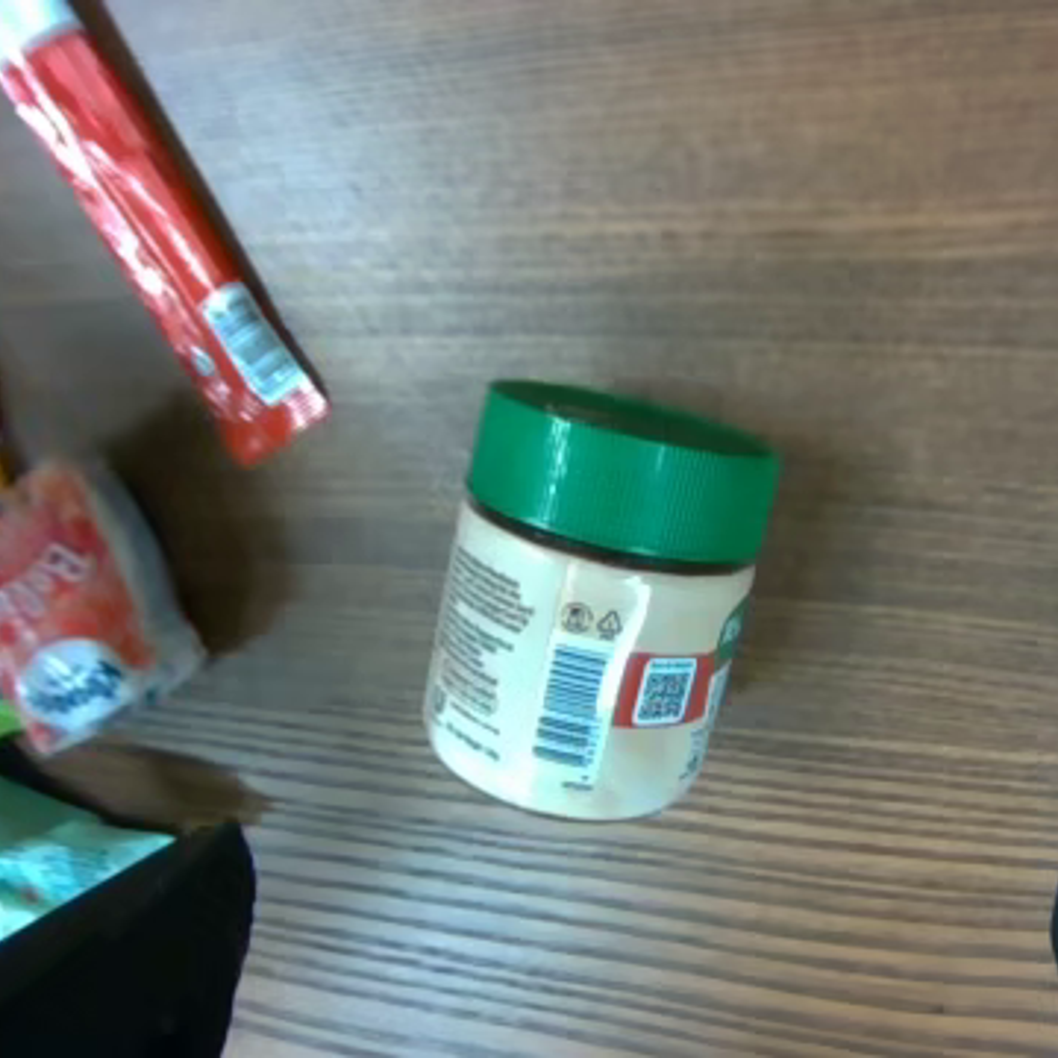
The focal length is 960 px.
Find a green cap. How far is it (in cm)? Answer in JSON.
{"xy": [606, 468], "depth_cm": 18.0}
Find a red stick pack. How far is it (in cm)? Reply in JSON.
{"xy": [77, 107], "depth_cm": 26.0}
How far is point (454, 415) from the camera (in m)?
0.26
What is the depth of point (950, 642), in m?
0.23
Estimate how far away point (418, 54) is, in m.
0.25
